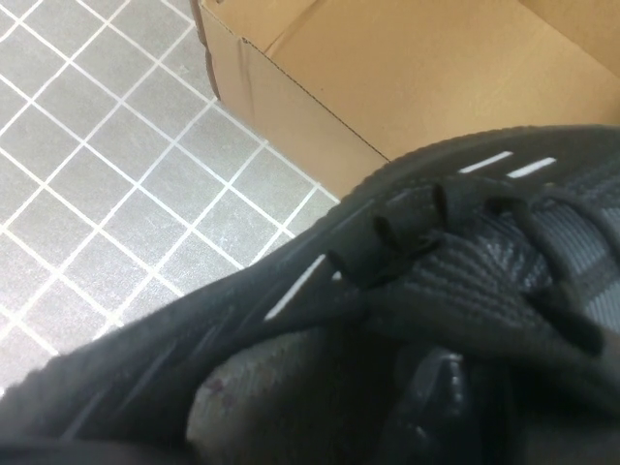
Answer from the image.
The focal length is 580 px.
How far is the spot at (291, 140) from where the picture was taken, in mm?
374
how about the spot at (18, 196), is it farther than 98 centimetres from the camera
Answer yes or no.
no
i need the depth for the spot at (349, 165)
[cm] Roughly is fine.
33
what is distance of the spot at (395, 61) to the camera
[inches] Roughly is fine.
17
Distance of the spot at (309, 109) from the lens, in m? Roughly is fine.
0.30
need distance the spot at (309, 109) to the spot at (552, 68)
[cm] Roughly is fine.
22
